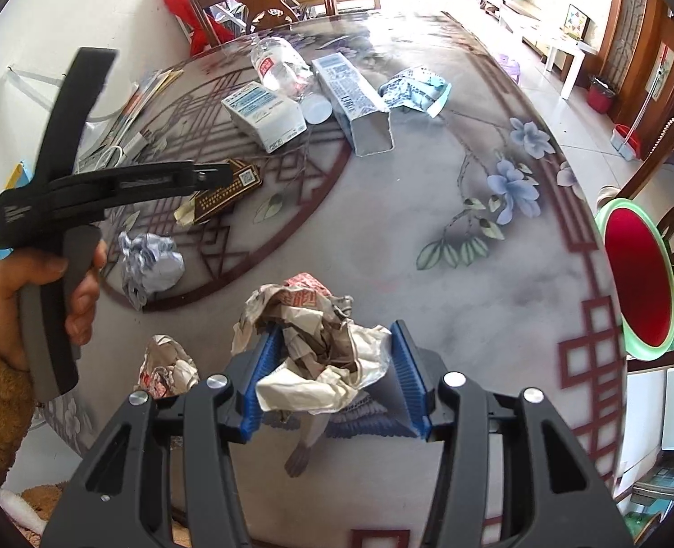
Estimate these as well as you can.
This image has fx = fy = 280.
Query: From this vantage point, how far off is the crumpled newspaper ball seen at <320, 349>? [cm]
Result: 11.3cm
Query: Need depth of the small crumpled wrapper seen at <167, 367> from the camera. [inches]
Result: 6.1in
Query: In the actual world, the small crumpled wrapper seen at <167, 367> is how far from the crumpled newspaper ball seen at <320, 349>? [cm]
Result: 12.0cm
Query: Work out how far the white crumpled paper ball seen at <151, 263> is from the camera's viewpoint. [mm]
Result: 187mm
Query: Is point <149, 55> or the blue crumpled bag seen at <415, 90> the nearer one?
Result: The blue crumpled bag seen at <415, 90>
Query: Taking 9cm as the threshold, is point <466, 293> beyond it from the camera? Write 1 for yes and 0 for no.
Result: 1
